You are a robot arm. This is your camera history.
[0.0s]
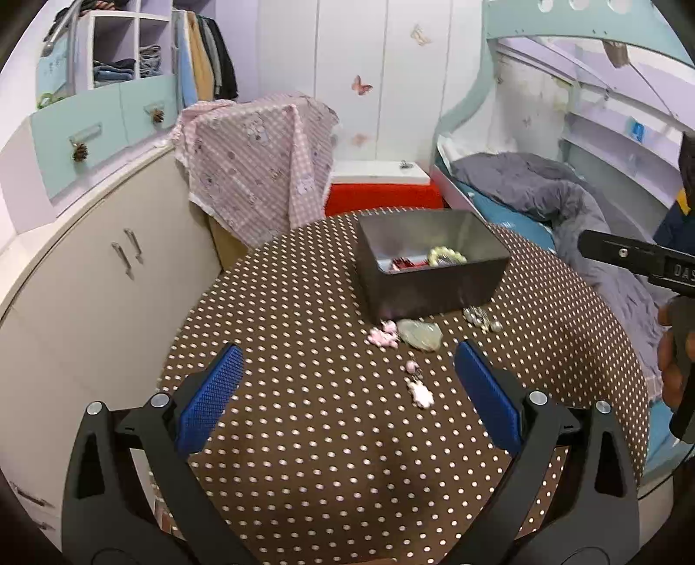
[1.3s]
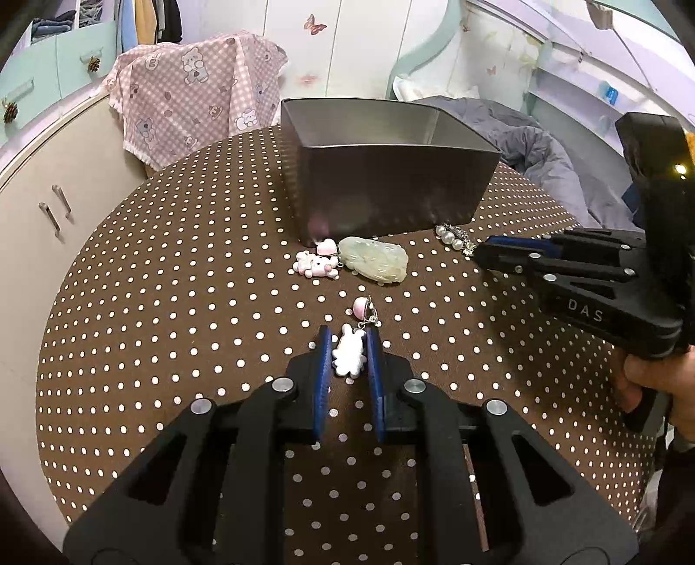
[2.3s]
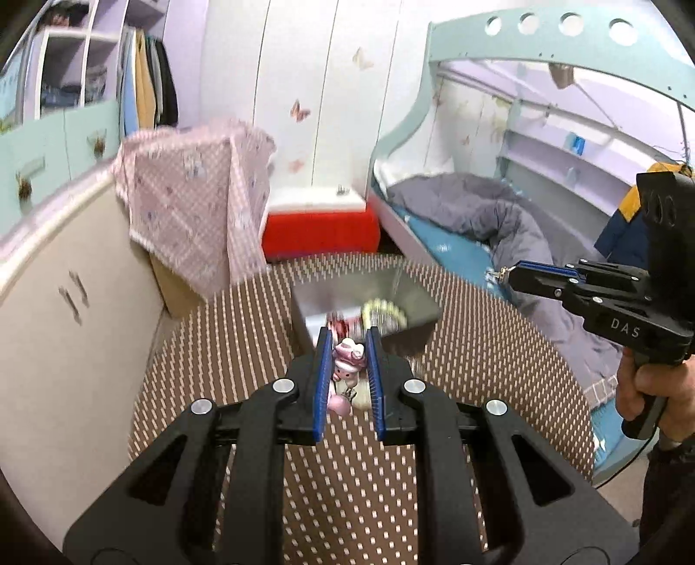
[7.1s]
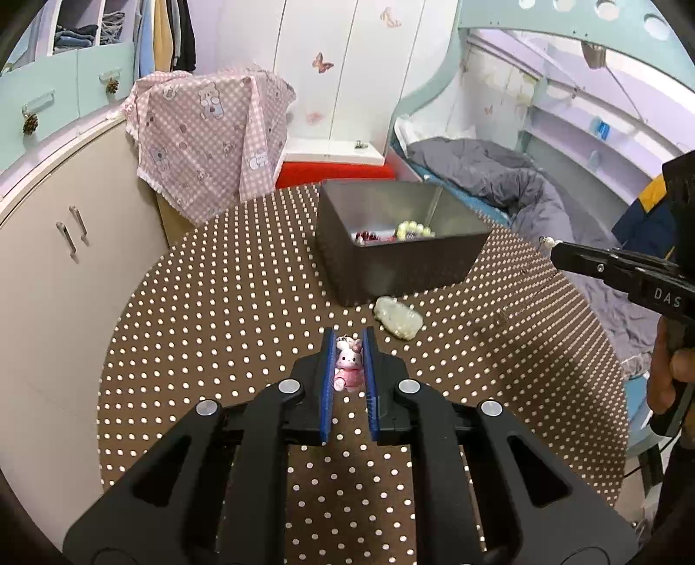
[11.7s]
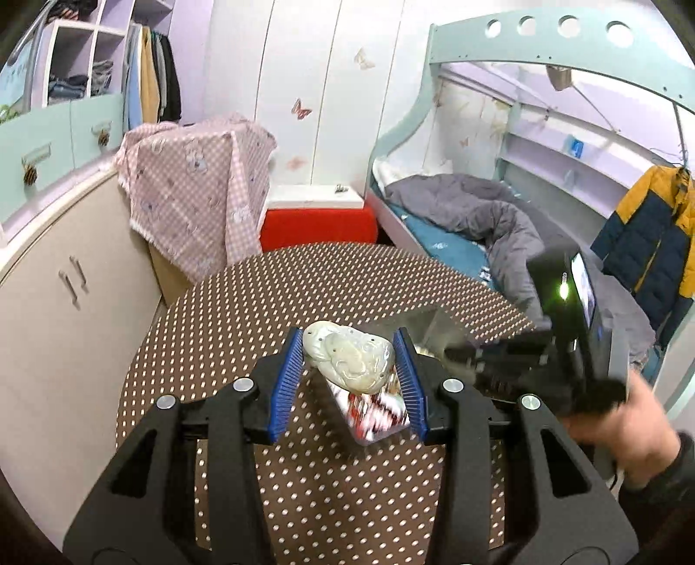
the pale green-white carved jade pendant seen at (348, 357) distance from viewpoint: 111mm
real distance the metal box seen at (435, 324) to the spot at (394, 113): 1668mm
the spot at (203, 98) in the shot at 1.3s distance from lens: 640mm
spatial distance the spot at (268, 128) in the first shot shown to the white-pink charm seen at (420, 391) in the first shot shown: 923mm
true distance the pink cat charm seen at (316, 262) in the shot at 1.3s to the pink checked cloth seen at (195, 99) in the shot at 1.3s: 872mm
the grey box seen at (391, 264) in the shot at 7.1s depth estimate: 201mm
